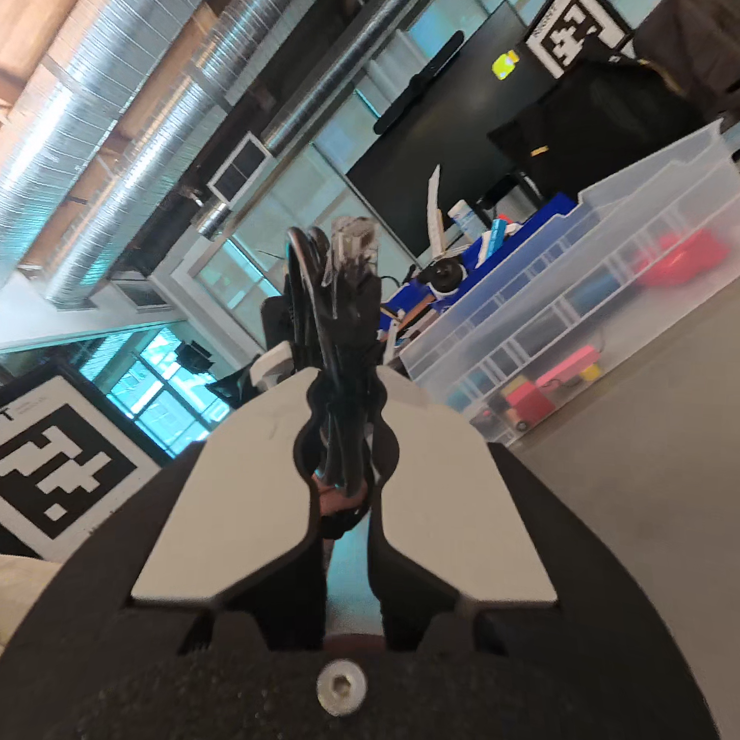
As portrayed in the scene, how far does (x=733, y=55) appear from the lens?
2.051 m

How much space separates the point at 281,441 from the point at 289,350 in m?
0.131

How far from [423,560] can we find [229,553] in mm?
33

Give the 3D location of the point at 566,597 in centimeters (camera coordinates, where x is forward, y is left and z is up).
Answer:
(6.2, -3.0, -3.6)

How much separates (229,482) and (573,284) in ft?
1.046

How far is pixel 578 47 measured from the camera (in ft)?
5.124

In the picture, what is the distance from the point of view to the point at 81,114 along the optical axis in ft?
8.086

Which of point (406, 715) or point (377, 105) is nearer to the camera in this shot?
point (406, 715)

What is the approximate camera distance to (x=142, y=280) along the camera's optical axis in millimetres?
4939

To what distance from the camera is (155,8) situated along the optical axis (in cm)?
237.7

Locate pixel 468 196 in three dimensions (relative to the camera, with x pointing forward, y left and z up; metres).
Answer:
(3.727, -0.826, 1.447)

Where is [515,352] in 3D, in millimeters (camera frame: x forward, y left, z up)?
(341, -116, 11)

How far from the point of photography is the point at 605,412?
307 mm

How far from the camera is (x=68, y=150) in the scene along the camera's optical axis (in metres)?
2.564

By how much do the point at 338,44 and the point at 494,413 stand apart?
4.996 metres

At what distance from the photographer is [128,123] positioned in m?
3.454

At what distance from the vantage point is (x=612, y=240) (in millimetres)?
320

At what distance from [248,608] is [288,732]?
2.2 cm

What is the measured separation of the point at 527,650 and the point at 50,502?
719mm
